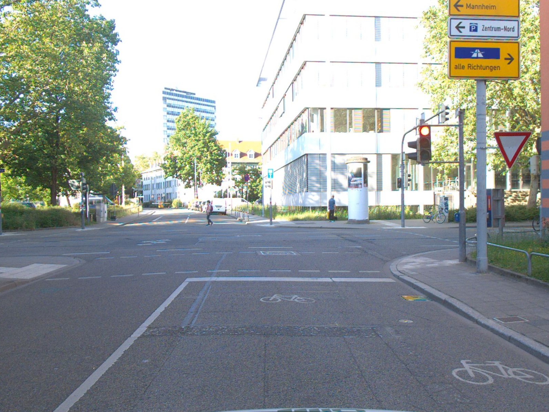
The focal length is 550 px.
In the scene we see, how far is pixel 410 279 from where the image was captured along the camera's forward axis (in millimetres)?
11121

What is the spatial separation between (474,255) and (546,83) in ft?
22.8

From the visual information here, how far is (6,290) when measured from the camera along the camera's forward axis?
10935mm

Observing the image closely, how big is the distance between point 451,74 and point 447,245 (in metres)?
9.24

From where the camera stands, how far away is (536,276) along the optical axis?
9.71 m

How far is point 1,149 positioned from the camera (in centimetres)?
3457

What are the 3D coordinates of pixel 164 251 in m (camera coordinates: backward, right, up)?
(-17.88, -3.51, -1.38)

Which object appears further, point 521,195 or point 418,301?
point 521,195

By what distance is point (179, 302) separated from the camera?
873 centimetres

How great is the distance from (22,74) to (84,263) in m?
21.9

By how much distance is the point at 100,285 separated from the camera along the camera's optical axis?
36.7 feet

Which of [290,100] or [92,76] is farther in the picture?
[290,100]

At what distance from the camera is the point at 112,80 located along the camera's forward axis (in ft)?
117

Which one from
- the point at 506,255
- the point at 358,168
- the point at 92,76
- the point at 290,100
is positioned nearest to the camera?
the point at 506,255

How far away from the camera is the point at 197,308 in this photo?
26.7ft

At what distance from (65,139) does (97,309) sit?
109 feet

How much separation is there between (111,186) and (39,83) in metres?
26.8

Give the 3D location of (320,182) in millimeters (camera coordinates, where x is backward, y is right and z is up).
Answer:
(-47171, 3971, 1917)

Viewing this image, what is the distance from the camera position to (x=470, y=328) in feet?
23.3

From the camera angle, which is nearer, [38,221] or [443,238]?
[443,238]

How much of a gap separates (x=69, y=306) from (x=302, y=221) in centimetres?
3080

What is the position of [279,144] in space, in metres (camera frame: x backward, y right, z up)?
(-69.51, 0.58, 7.40)

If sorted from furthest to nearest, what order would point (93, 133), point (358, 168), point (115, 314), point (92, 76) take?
point (93, 133), point (358, 168), point (92, 76), point (115, 314)
